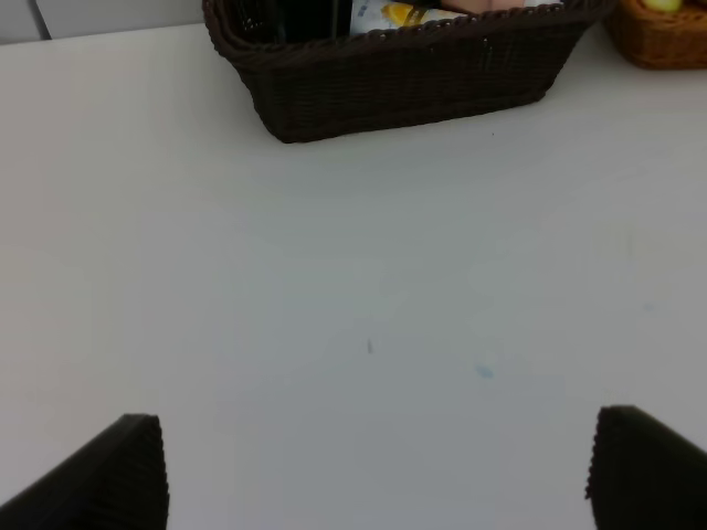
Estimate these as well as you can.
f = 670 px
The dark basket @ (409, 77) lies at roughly fifty centimetres from the camera.
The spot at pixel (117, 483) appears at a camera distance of ten centimetres.
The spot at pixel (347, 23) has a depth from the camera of fifty-seven centimetres.
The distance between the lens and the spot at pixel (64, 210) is fifty centimetres.
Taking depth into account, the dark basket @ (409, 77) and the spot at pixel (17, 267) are thirty-one centimetres apart.
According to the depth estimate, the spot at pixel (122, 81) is fifty-nine centimetres from the camera.
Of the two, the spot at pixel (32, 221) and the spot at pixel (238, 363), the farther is the spot at pixel (32, 221).
